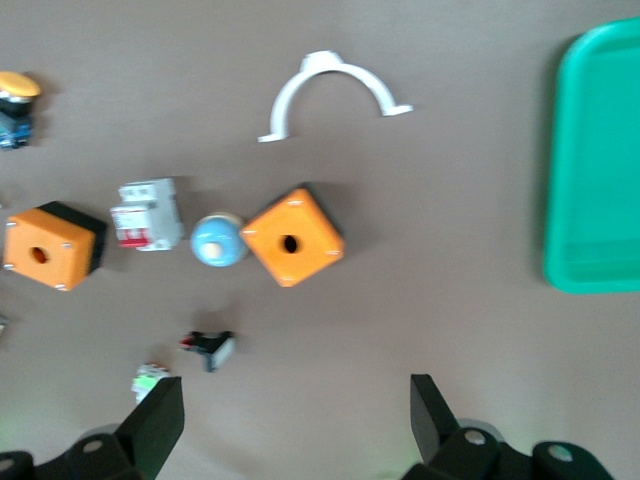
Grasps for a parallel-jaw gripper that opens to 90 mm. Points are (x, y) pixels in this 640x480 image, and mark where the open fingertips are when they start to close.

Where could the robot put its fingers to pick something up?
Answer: [[318, 40], [326, 84]]

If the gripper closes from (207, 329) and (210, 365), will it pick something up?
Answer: Yes

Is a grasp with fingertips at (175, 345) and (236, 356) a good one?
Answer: Yes

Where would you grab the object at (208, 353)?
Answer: [[194, 356], [225, 331]]

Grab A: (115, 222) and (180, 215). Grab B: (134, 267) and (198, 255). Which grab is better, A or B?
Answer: A

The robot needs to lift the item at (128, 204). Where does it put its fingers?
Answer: [[114, 222], [180, 208]]

